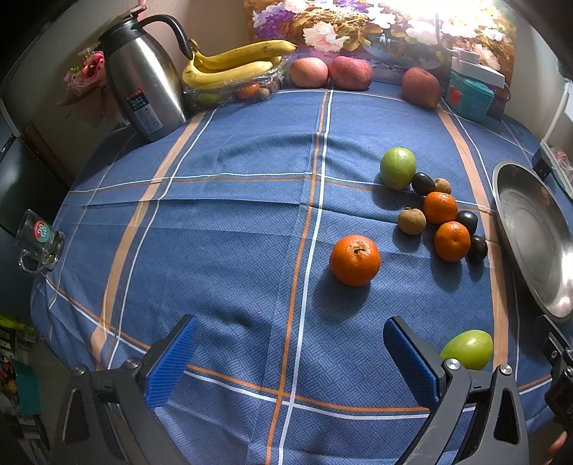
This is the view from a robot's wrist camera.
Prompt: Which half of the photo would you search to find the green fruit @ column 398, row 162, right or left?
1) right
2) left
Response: 1

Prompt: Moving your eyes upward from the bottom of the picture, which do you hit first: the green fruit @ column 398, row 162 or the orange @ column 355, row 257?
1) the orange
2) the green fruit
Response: 1

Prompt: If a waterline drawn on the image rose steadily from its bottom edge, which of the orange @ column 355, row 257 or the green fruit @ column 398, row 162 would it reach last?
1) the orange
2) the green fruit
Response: 2

